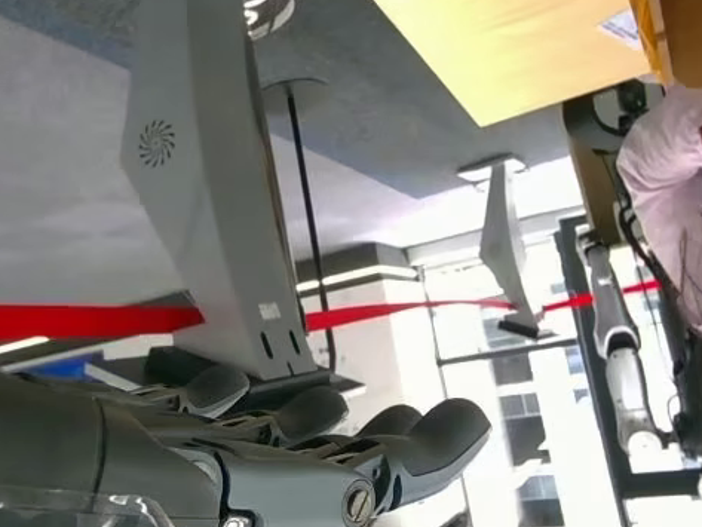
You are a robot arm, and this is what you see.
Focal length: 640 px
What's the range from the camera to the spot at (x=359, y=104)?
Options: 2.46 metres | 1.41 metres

2.46 metres

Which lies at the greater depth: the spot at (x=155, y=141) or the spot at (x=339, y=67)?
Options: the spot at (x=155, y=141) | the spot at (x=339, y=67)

the spot at (x=339, y=67)

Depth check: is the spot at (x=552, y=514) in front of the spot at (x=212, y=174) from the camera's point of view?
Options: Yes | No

No

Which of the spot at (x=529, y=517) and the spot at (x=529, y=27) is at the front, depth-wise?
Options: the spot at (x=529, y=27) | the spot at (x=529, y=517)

the spot at (x=529, y=27)

